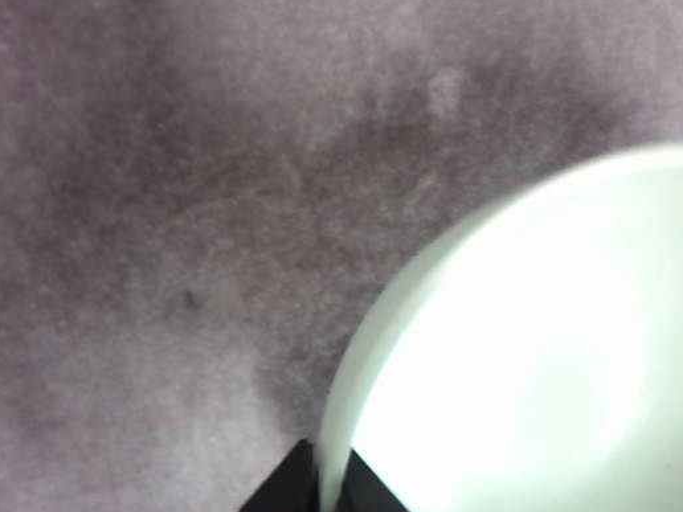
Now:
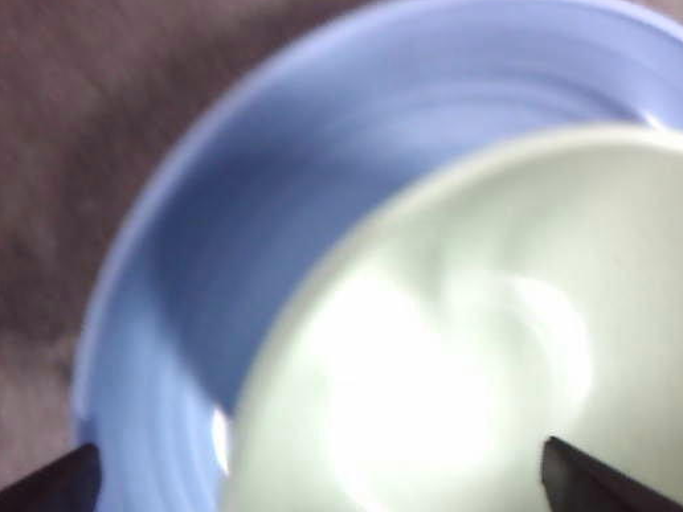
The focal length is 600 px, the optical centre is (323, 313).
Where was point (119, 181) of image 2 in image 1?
out of view
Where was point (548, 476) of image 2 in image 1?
on the gripper
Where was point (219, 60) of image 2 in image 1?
out of view
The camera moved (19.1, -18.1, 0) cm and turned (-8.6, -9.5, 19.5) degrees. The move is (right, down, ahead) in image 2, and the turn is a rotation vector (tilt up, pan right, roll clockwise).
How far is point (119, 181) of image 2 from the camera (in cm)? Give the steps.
In image 1: out of view, so can't triangulate
Depth ~ 14.4 cm
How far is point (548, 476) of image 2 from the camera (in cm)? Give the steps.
In image 1: it moves with the camera, so can't triangulate
Depth ~ 11.7 cm
